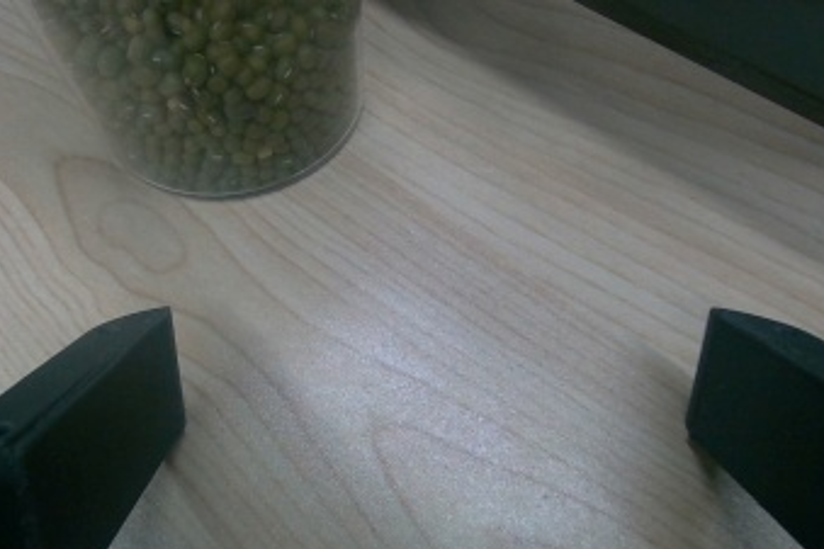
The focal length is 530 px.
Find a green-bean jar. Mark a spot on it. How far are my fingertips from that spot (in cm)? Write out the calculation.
Where the fingertips would meet: pixel (430, 322), depth ≈ 11.2 cm
Green-bean jar: pixel (215, 78), depth ≈ 8.9 cm
Forward = object depth − fingertip depth = 8.9 − 11.2 = -2.3 cm
Right of the fingertips ≈ -3.8 cm
Down from the fingertips ≈ -4.2 cm
Straight-line distance = √(forward² + right² + down²) = √((-2.3)² + (-3.8)² + (-4.2)²) = 6.1 cm
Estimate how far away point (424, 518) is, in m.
0.08
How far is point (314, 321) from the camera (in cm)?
9.9
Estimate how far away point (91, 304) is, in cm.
10.1
